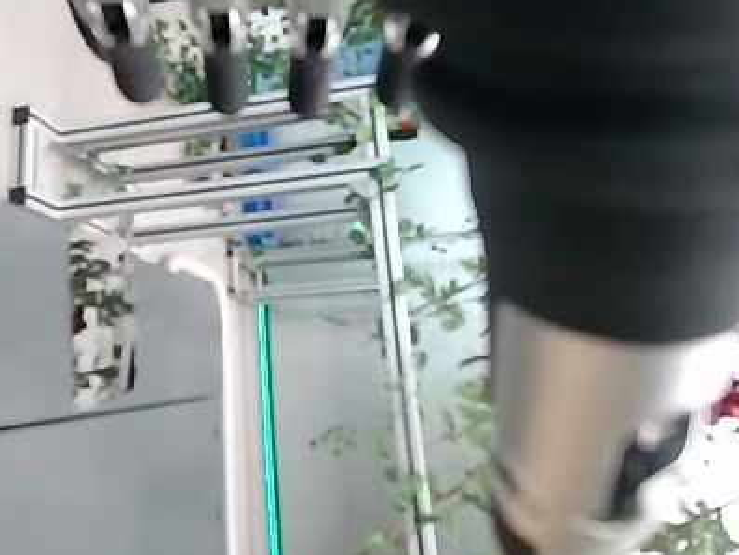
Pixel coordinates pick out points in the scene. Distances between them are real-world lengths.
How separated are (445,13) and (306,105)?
0.363 ft

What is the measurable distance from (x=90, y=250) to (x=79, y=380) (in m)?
0.100

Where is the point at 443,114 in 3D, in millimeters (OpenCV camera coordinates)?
(9, -20, 75)

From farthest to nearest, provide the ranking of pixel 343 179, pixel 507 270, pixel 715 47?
pixel 343 179 > pixel 507 270 > pixel 715 47

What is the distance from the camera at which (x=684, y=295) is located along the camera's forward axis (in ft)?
0.231

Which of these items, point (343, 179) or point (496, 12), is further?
point (343, 179)

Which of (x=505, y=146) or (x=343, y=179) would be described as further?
(x=343, y=179)

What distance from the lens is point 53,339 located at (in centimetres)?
36.5

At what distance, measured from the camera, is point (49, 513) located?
343mm

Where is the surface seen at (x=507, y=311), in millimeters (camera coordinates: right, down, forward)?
(18, 5, 82)

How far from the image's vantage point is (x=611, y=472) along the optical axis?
8.7 centimetres

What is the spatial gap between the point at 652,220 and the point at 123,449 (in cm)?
46.2

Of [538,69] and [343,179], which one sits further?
[343,179]

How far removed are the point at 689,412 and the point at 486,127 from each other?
4.6 centimetres

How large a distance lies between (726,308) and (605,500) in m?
0.034

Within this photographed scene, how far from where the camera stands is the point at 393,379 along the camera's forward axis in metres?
0.906

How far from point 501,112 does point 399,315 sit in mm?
865

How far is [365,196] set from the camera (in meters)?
1.004

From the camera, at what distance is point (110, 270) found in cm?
45.4

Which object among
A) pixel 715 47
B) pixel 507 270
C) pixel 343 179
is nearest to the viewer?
pixel 715 47

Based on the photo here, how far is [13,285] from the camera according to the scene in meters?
0.331

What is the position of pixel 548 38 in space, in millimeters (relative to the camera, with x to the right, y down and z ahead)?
(17, -23, 60)

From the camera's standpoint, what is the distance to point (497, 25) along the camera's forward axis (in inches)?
2.46
